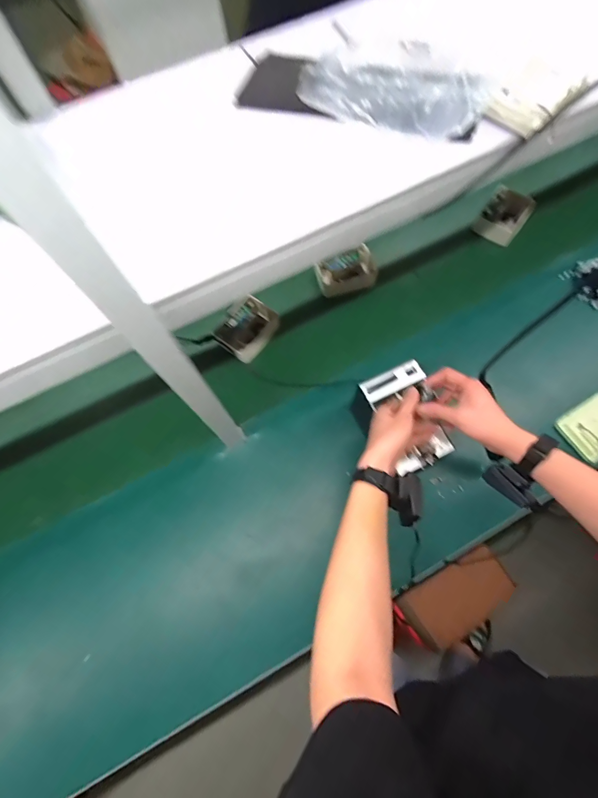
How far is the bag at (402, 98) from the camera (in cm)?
46.1
